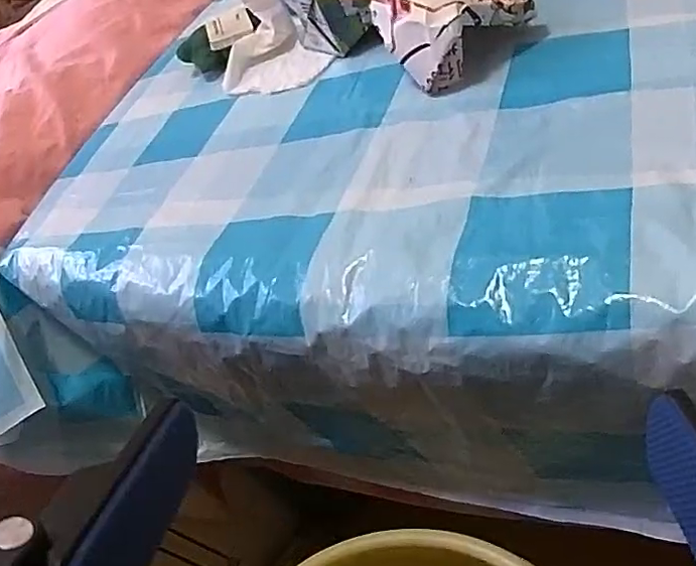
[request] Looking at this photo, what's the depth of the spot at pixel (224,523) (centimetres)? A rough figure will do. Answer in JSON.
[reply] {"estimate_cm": 55}
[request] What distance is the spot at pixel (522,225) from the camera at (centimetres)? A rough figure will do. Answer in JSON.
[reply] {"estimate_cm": 19}
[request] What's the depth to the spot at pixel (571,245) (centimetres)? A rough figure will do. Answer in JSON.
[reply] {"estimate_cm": 18}
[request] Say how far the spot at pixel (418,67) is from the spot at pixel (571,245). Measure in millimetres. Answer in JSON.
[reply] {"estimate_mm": 126}
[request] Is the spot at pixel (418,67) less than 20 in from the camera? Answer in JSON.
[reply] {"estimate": true}
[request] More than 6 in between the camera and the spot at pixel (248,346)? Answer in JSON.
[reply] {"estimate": true}
